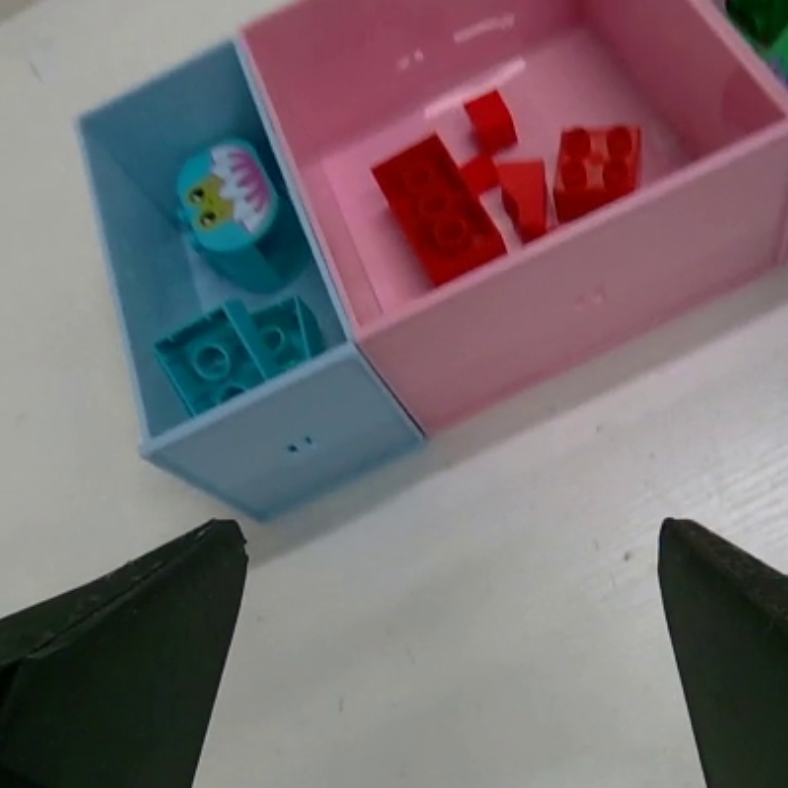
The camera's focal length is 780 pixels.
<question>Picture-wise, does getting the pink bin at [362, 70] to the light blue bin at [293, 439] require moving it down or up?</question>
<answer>down</answer>
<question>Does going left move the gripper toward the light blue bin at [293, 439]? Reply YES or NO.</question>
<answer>YES</answer>
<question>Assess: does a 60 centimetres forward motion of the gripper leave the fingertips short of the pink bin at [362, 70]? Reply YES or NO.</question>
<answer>NO</answer>
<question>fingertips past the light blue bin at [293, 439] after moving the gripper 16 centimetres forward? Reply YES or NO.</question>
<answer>YES</answer>
